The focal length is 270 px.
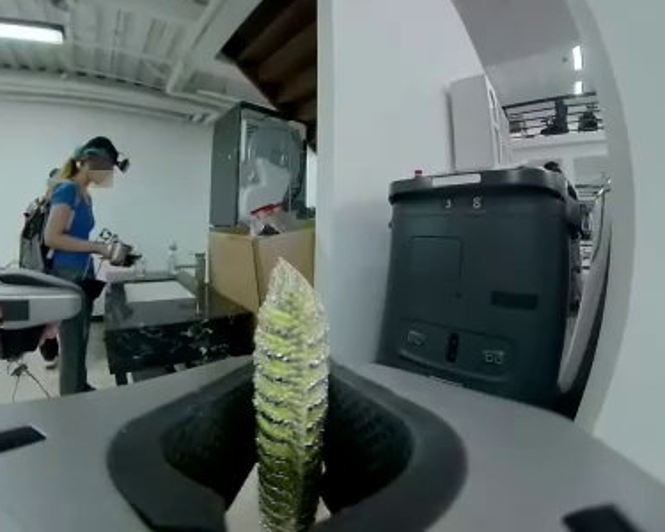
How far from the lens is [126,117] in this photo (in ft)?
8.06

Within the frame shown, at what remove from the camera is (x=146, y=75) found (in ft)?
7.40

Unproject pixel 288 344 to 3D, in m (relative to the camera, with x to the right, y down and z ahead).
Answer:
(-0.013, 0.023, 0.079)

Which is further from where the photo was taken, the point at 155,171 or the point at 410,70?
the point at 155,171

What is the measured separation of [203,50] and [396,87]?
1.83 m

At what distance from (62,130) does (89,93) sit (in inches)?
22.70

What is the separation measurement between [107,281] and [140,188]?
2.14 meters

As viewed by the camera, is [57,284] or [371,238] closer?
[57,284]

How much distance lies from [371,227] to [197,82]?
2.85 metres

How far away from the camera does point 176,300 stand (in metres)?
1.04

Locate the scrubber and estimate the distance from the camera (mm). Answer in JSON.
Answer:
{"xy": [291, 415], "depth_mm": 83}

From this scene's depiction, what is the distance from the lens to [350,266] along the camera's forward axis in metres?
1.06

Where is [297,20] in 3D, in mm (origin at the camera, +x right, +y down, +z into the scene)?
(-211, -1843, 1531)

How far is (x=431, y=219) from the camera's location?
0.81 meters

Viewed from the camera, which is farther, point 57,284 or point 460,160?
point 460,160

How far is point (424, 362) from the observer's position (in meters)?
0.85

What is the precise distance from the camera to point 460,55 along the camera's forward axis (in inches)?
81.19

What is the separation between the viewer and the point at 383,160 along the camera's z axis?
116.2 cm
